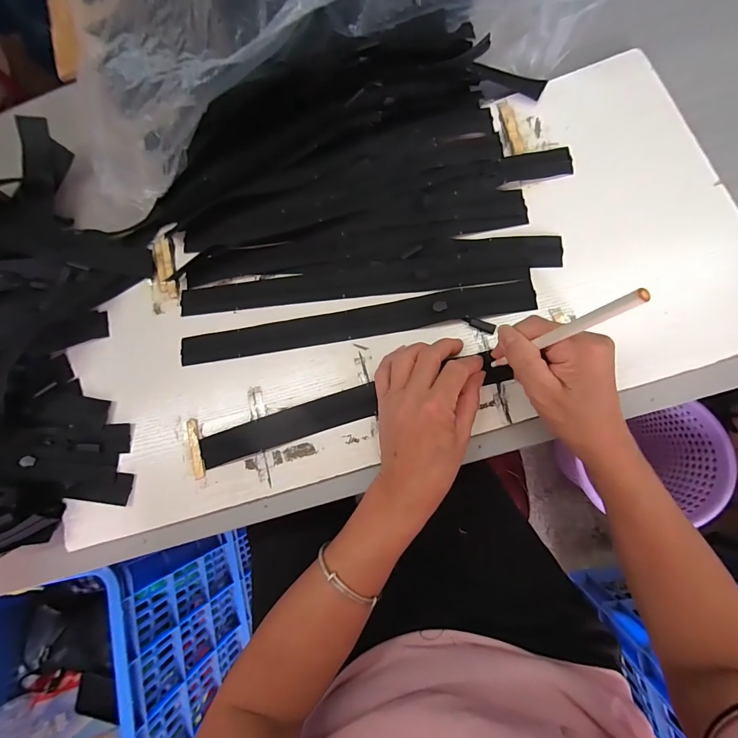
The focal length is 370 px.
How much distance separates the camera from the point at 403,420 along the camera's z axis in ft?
0.96

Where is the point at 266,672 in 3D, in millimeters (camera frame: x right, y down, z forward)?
(-77, 228, 280)

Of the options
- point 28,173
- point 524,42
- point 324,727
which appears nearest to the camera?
point 324,727

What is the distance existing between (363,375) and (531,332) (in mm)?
152

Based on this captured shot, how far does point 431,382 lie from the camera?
0.30 metres

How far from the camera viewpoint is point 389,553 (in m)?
0.29

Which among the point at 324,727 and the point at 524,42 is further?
the point at 524,42

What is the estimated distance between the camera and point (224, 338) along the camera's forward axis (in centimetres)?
38.6

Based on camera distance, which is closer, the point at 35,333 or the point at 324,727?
the point at 324,727

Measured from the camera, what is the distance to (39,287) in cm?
39.8

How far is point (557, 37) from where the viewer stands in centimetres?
34.3

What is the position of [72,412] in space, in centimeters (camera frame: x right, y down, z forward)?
(-30.9, 4.6, 38.9)

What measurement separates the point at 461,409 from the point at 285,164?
30.9 cm

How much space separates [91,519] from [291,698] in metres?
0.26

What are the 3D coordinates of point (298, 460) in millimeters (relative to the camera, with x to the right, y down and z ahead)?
(-67, 87, 354)

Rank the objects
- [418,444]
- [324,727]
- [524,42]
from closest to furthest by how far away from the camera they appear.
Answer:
[418,444] → [324,727] → [524,42]

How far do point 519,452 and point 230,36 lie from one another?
987 mm

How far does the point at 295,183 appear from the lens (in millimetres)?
396

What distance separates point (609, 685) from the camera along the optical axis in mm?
334

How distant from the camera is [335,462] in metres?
0.35

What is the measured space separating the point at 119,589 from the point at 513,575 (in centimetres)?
52.6

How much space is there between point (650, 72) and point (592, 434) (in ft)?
1.20

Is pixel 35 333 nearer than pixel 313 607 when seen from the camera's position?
No
